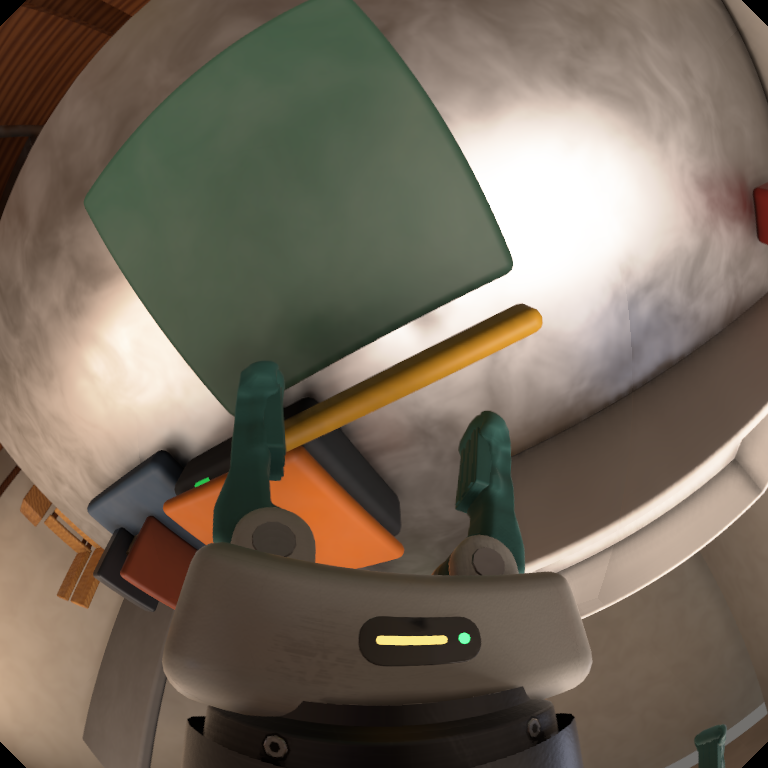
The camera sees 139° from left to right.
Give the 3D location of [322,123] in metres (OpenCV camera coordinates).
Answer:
(-0.023, -0.098, 0.090)

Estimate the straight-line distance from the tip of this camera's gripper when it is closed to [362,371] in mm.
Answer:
85

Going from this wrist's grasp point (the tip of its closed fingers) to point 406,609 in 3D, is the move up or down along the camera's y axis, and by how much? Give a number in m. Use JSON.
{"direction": "down", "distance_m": 0.024}

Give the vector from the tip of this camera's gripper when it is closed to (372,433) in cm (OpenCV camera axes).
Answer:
(-0.6, 2.7, 10.9)

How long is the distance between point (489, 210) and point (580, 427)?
198 mm

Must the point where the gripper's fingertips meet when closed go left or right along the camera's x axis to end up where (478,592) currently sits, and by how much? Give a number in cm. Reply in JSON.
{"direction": "right", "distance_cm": 1.8}

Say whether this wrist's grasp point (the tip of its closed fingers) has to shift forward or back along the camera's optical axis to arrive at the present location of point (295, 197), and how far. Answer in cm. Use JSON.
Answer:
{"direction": "back", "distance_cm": 1.8}

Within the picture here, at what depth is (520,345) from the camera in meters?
0.197

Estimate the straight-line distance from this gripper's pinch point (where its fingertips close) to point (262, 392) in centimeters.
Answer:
4.6

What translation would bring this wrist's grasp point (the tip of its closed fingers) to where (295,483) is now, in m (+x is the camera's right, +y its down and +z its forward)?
(-0.048, 0.047, 0.045)

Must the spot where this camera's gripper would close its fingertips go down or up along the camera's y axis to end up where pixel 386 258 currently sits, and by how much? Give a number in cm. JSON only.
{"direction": "up", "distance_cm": 6.0}

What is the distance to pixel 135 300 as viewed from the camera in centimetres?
17.1

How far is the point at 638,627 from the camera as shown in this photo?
2466mm

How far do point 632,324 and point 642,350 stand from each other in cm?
3.1

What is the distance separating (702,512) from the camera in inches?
10.96

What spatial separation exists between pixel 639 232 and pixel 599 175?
52mm

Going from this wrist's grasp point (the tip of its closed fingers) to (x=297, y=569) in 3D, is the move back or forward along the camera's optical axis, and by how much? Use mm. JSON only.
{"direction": "back", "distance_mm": 82}

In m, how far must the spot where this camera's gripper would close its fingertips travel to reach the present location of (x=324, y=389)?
0.097

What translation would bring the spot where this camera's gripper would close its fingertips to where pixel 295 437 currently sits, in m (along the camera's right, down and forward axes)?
(-0.034, 0.013, 0.004)

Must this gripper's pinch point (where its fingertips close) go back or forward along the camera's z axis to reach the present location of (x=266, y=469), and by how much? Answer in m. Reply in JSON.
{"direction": "back", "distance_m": 0.046}
